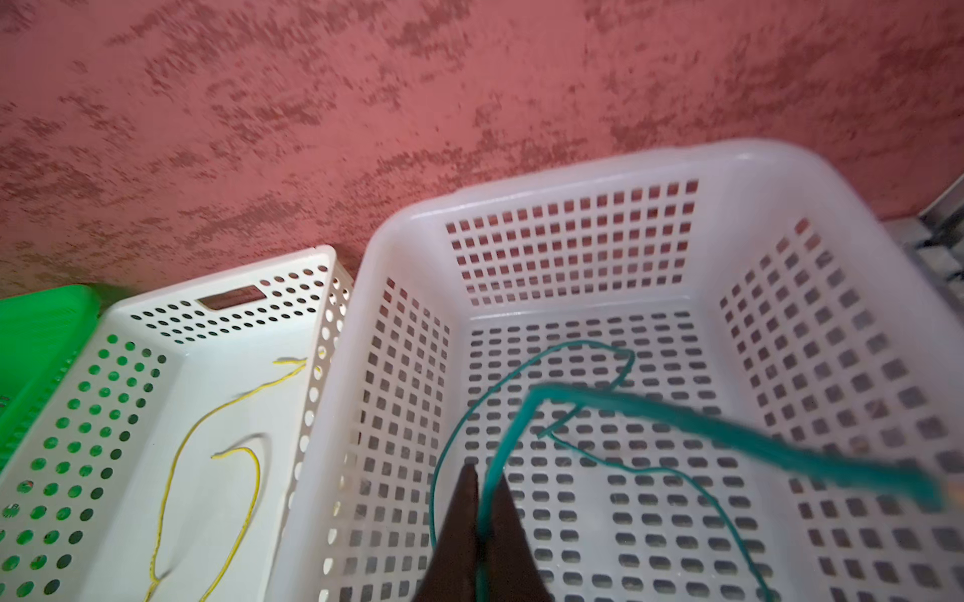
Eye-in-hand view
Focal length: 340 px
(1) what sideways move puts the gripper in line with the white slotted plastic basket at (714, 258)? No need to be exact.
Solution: 16 cm to the right
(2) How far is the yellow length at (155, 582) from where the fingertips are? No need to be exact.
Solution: About 33 cm
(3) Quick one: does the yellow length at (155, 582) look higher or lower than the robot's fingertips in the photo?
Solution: Lower
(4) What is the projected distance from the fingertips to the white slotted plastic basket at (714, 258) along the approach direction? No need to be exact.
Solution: About 15 cm
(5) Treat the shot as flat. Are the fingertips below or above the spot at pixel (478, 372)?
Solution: Below
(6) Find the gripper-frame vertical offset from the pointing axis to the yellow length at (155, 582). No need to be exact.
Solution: 21 cm down
